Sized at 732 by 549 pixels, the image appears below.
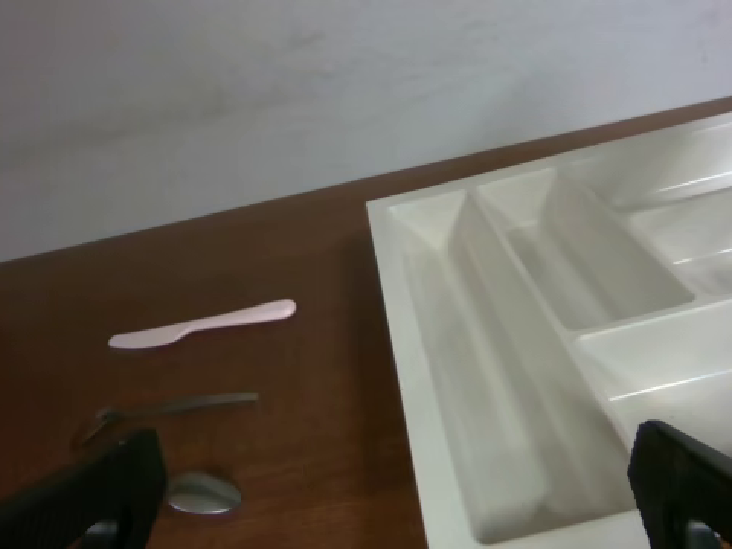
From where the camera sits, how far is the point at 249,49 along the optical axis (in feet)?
1.75

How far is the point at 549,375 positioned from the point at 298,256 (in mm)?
286

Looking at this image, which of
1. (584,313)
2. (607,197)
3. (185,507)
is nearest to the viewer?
(185,507)

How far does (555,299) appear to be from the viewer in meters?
0.36

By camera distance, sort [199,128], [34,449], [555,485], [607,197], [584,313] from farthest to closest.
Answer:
[199,128] > [607,197] > [34,449] > [584,313] > [555,485]

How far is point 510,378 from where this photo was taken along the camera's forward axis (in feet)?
1.02

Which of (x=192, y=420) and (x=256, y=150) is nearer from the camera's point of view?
(x=192, y=420)

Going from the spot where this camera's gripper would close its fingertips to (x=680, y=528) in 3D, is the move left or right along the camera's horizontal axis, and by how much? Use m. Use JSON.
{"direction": "right", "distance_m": 0.047}

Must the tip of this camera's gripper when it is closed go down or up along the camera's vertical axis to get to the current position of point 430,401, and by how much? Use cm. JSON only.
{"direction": "down", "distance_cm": 3.1}

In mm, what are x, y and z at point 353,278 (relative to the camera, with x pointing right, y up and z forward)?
(-11, -3, 440)

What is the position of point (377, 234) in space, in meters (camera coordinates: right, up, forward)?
(0.010, 0.032, 0.400)

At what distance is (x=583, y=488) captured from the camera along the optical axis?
0.793ft

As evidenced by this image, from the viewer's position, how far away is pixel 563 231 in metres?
0.41

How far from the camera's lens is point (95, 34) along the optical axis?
0.53 m

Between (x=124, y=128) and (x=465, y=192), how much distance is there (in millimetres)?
399

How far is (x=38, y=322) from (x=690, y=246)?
595 mm

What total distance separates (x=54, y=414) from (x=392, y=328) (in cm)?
27.9

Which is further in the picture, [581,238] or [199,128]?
[199,128]

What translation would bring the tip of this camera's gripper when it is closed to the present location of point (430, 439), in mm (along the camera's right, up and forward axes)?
(25, -44, 135)

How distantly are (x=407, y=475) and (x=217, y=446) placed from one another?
130 millimetres

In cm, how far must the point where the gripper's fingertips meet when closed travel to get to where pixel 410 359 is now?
18.3

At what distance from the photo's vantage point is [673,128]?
42.1 cm

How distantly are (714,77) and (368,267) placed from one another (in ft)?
1.57

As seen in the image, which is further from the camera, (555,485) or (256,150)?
(256,150)

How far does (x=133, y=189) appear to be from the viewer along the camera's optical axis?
0.61 m

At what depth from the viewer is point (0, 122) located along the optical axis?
56.8cm

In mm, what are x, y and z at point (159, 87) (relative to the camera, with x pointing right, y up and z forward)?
(-223, 203, 553)
